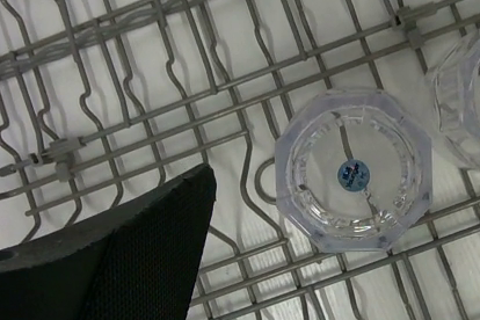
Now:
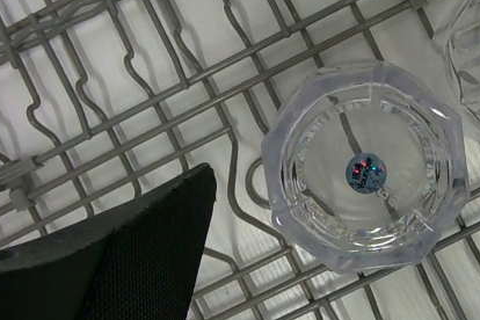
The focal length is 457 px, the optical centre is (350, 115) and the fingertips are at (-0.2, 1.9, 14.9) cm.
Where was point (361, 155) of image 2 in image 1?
[351, 160]
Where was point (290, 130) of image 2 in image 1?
[298, 135]
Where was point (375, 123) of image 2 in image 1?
[365, 137]
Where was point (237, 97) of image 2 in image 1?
[255, 106]
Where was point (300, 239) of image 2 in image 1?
[298, 221]
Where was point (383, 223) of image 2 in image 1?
[363, 216]
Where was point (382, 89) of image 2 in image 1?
[372, 112]
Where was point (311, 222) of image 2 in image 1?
[307, 209]
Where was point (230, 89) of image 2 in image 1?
[250, 99]
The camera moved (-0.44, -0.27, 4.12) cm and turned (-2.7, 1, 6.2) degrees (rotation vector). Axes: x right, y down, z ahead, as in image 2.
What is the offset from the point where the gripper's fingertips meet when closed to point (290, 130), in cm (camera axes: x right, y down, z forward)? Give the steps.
In image 1: (298, 135)
Lens distortion: small, but the point shifts too little to triangulate reliably
Depth by eye ≈ 14.1 cm
Right of the camera = (x - centre x) * depth / focal length = (290 - 350) * 14.1 / 457 = -1.9 cm
Down from the camera = (y - centre y) * depth / focal length = (130 - 115) * 14.1 / 457 = 0.5 cm
Offset = (right, down, depth) - fingertips = (-1.9, 0.5, 14.1) - (-0.2, 1.9, 14.9) = (-1.7, -1.4, -0.8) cm
Would the fingertips close on that exact spot? maybe
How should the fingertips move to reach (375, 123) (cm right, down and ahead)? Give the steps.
In image 1: (365, 137)
Lens distortion: small, but the point shifts too little to triangulate reliably
Depth by eye ≈ 14.0 cm
Right of the camera = (x - centre x) * depth / focal length = (375 - 350) * 14.0 / 457 = 0.8 cm
Down from the camera = (y - centre y) * depth / focal length = (123 - 115) * 14.0 / 457 = 0.2 cm
Offset = (right, down, depth) - fingertips = (0.8, 0.2, 14.0) - (-0.2, 1.9, 14.9) = (1.0, -1.7, -0.9) cm
Would the fingertips close on that exact spot? maybe
